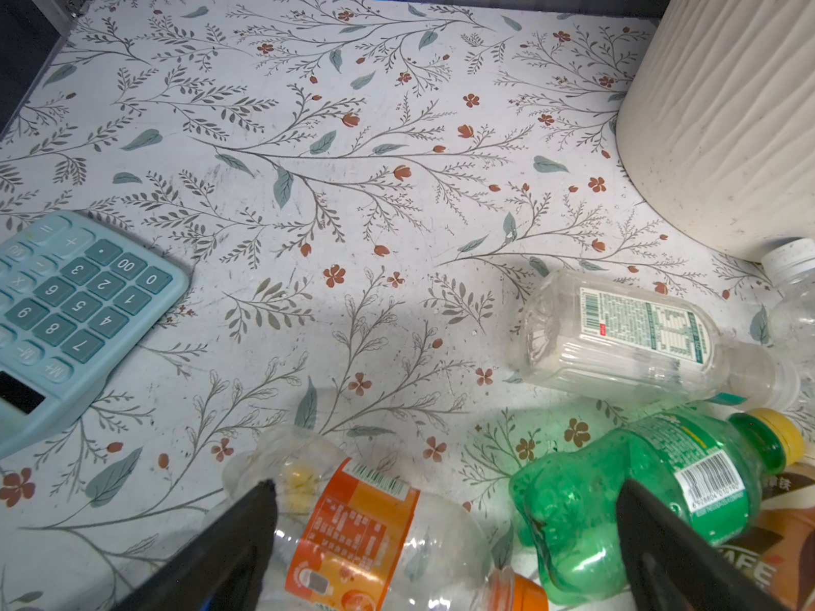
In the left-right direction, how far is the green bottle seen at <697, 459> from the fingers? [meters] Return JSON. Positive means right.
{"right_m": 0.121}
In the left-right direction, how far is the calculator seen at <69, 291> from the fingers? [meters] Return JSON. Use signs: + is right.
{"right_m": -0.236}
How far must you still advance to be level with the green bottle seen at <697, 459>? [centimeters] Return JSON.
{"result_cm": 5.2}
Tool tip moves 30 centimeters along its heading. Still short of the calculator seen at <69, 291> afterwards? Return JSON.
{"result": false}
